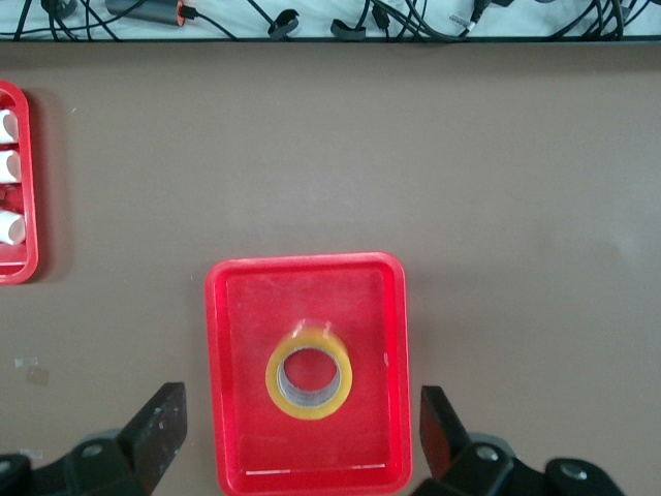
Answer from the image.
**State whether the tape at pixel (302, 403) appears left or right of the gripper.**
left

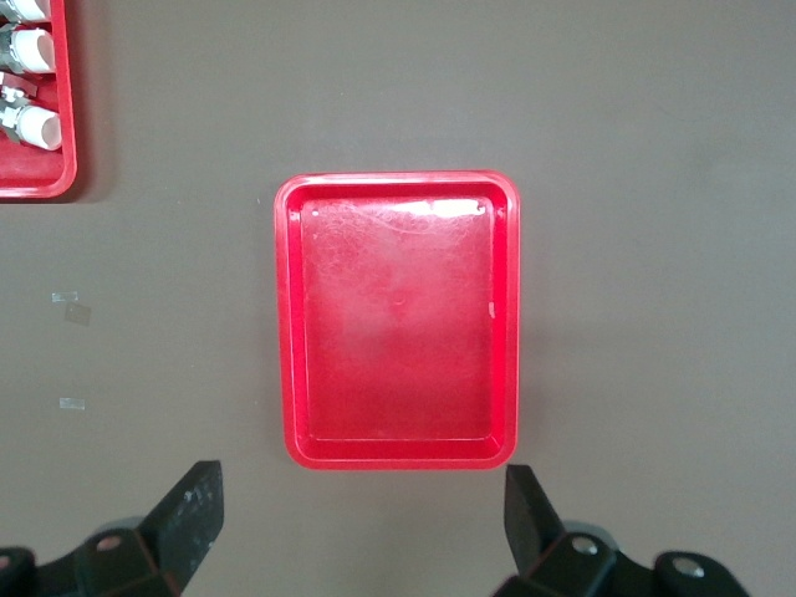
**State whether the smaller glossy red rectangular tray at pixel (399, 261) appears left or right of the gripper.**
right

